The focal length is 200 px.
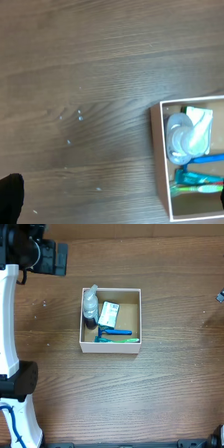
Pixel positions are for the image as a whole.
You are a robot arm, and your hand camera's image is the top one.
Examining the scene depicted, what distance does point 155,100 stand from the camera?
16.50 inches

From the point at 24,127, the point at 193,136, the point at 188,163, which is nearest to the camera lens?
the point at 193,136

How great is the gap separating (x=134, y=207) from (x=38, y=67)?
1.158 ft

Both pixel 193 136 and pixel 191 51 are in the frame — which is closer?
pixel 193 136

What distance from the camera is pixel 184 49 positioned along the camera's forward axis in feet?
1.387

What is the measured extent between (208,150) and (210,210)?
0.121 metres

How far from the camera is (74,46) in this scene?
0.436m

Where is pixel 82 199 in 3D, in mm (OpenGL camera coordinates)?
(-58, -178, -412)

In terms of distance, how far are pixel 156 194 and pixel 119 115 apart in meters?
0.178

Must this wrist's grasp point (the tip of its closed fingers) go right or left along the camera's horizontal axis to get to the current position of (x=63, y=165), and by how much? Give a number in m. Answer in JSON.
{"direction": "left", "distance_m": 0.103}

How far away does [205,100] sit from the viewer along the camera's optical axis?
13.61 inches

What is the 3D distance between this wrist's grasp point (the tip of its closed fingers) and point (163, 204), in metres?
0.288

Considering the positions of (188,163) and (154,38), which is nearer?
(188,163)

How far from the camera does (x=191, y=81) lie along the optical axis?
1.369ft

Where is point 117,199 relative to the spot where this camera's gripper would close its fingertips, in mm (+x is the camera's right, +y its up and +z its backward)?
(7, -145, -314)

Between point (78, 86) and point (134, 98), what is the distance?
0.118 meters

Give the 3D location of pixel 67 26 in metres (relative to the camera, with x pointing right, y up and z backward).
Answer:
(-0.096, 0.184, -0.440)

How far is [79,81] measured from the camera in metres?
0.430

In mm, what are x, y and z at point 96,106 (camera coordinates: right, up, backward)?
(-31, 12, -425)

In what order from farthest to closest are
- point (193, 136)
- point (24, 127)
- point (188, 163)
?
point (24, 127)
point (188, 163)
point (193, 136)

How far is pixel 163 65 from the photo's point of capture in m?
0.424

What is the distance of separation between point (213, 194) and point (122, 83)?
11.15 inches

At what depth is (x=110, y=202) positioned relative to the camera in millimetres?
409

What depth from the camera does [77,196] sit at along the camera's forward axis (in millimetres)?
413

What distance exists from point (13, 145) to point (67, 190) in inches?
5.61

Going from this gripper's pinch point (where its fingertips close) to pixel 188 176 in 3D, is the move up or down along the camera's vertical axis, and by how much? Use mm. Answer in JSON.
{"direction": "down", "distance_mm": 94}

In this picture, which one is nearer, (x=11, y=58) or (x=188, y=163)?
(x=188, y=163)
